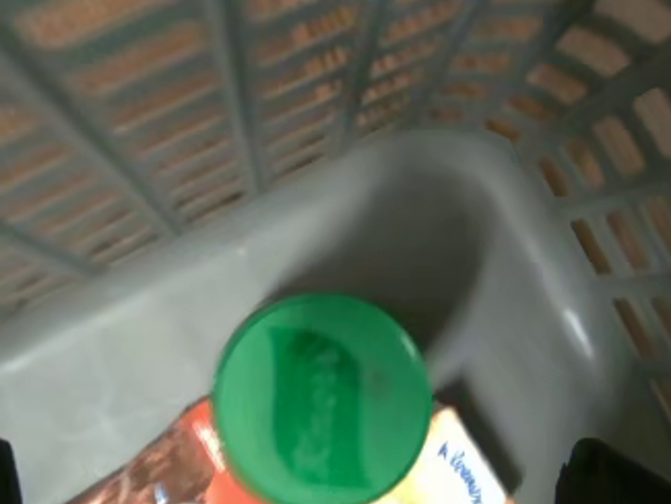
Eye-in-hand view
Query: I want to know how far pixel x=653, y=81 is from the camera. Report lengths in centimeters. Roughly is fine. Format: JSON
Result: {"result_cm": 20}
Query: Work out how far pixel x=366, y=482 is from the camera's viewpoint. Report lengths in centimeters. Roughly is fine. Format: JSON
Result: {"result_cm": 20}
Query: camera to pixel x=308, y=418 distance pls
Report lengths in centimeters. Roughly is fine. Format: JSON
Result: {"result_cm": 20}
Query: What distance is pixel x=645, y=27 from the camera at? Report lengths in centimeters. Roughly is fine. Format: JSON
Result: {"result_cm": 19}
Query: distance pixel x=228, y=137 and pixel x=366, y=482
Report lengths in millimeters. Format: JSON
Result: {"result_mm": 108}
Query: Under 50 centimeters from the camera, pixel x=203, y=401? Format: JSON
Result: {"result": true}
